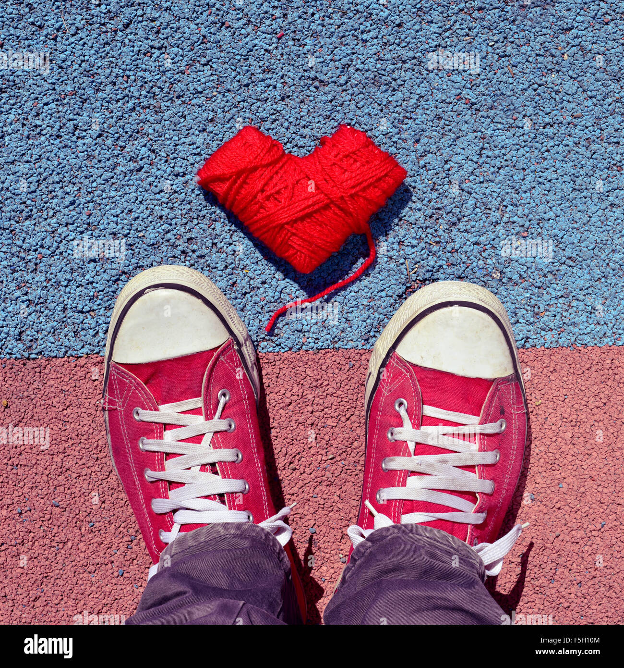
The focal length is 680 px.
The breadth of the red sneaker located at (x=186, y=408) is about 10.9 centimeters.
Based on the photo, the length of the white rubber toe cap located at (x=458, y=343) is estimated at 7.5 centimeters.
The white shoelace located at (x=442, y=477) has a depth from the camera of 47.2 centimeters.
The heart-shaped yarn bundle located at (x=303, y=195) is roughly 13.4 centimeters across.
